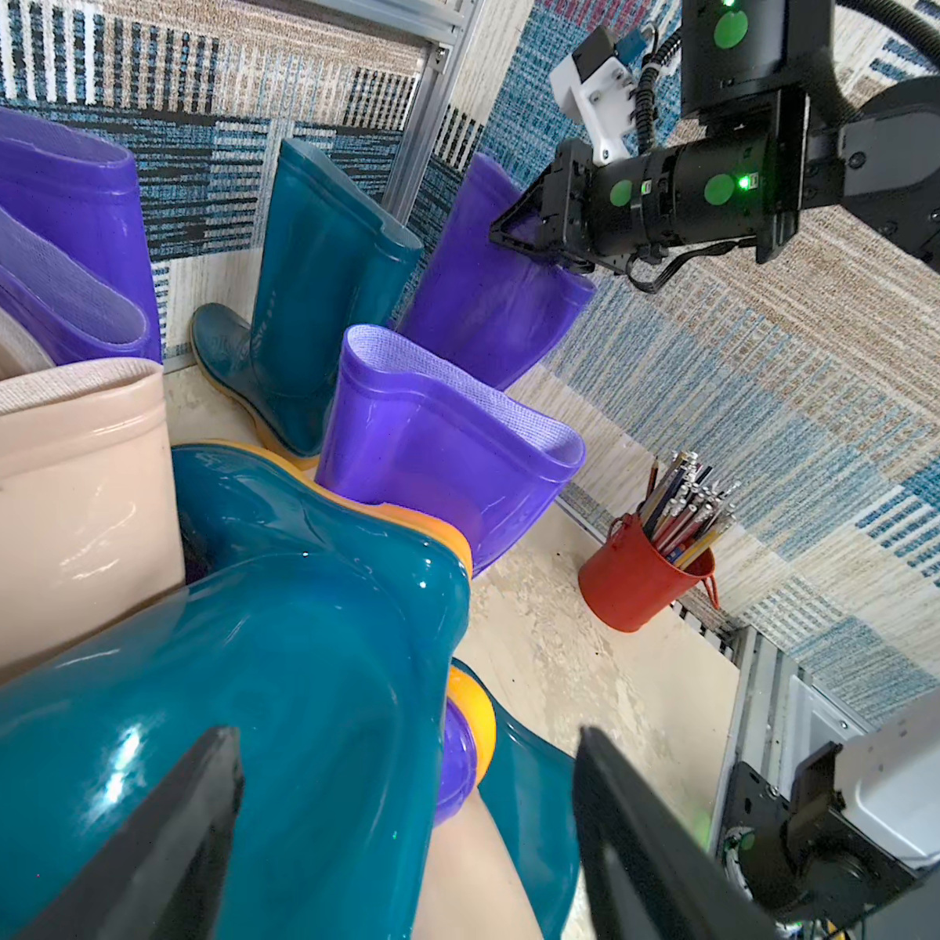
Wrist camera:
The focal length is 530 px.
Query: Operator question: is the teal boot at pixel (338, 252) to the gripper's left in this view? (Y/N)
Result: Y
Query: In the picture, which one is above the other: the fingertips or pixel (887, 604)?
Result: pixel (887, 604)
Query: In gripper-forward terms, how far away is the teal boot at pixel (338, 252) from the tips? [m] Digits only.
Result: 0.437
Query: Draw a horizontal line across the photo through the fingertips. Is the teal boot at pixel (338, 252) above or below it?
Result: above
